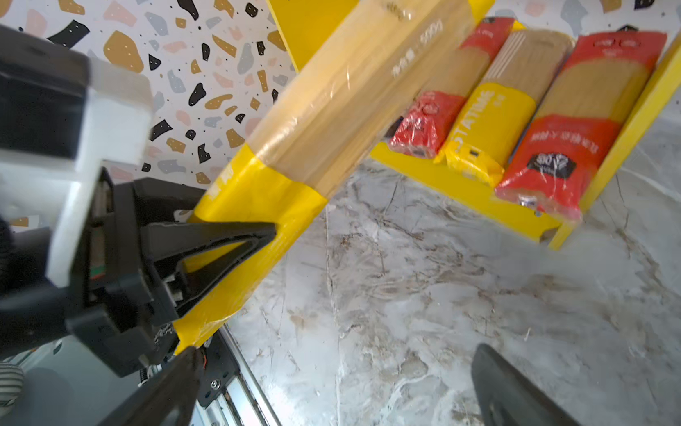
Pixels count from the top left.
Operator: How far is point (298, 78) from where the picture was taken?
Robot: 0.154m
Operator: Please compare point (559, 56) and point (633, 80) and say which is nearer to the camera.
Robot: point (633, 80)
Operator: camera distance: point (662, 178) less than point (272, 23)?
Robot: yes
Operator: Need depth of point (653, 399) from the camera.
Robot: 0.307m
